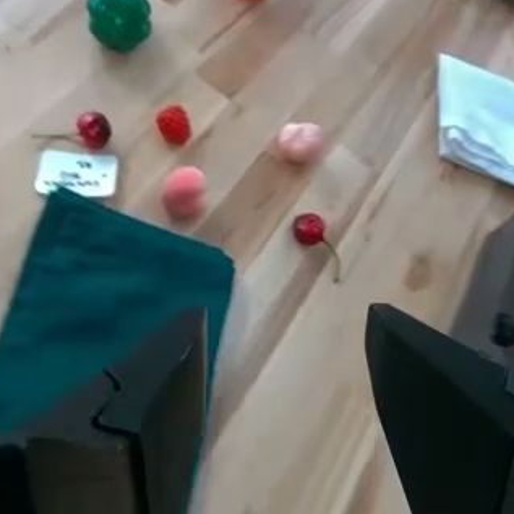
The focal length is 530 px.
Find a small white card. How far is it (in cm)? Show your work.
Location: (78, 174)
Opposite edges: (37, 171), (118, 177)
Span in pixels = sqrt((118 - 37)^2 + (177 - 171)^2) = 81 px
Actual span ≈ 5.2 cm
Distance from the camera = focal length * actual span / span in pixels = 530 * 5.2 / 81 = 34.0 cm
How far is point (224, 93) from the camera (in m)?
0.418
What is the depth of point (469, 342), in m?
0.352
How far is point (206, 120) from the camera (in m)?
0.403
